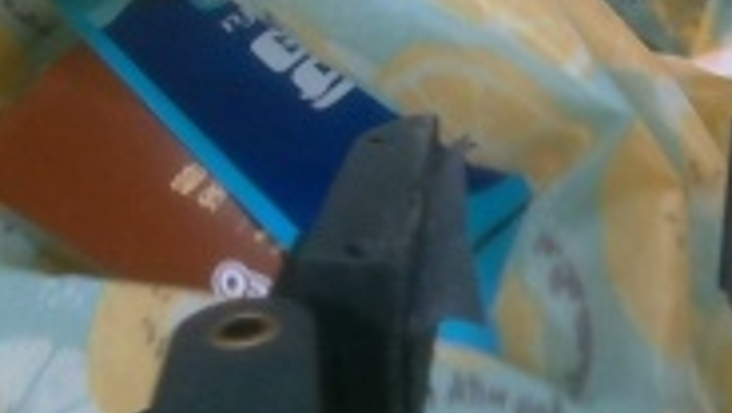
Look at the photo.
**What is the depth value of the blue box at [260, 93]? (in inches) Answer in JSON.**
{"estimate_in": 9.1}

**What is the depth value of pixel [367, 9]? (in inches) Answer in JSON.**
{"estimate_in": 7.3}

**What is the depth value of pixel [220, 125]? (in inches) Answer in JSON.**
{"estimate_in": 9.1}

**What is the depth value of pixel [196, 208]? (in inches) Answer in JSON.**
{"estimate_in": 8.7}

**What is the depth value of pixel [578, 69]? (in inches) Answer in JSON.**
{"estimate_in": 6.5}

**What is the depth value of pixel [129, 287]? (in inches) Answer in JSON.**
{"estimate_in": 7.3}

**Pixel [415, 359] is how far from the camera? (in inches) Answer in JSON.**
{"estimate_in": 3.1}

